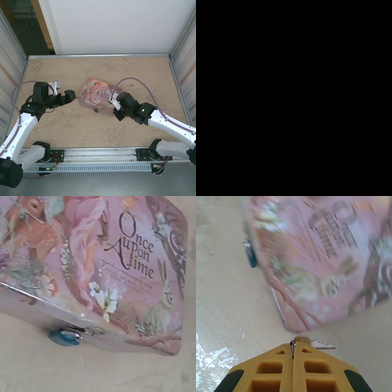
The segment joining the pink illustrated rectangular tin @ [82, 240] and the spot at [97, 375] has a length of 7.1 inches.
The camera sees the spot at [97, 375] at a depth of 14.5 inches.
Of the small bluish-grey padlock @ [64, 336] and the spot at [106, 380], the more remote from the camera is the spot at [106, 380].
In camera coordinates, the spot at [67, 347] has a depth of 13.4 inches.
The camera sees the pink illustrated rectangular tin @ [82, 240] at a depth of 10.1 inches.
Along the optical axis, the spot at [172, 285] lies beyond the spot at [76, 327] by 3.0 inches.
The distance from the camera to the spot at [157, 358] is 17.9 inches.
Between the small bluish-grey padlock @ [64, 336] and the spot at [157, 358], the distance is 8.3 inches.
